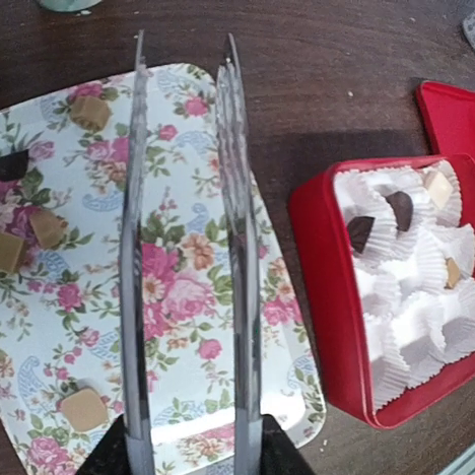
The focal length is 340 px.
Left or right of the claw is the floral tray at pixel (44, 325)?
Left
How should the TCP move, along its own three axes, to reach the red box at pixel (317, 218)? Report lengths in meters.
0.080 m right, then 0.020 m up, then 0.141 m forward
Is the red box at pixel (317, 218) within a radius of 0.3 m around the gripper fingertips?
Yes
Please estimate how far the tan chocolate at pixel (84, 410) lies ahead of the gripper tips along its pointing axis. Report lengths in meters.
0.074 m
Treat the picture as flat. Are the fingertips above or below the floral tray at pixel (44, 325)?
Below
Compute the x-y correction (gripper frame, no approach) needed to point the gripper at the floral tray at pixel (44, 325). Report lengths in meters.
0.098 m left, then 0.041 m down
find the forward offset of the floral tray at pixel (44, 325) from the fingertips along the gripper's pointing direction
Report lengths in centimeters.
10.5 cm
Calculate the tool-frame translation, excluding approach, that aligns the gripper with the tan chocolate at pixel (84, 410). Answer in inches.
2.7 in left, then 3.3 in down
